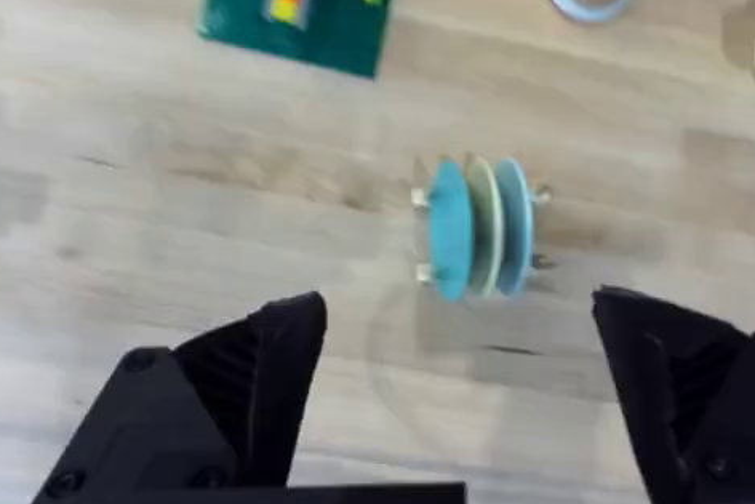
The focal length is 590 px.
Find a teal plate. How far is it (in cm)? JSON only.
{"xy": [451, 213], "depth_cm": 46.4}
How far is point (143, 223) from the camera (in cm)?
51.8
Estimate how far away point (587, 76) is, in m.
0.558
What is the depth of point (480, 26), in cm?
54.9
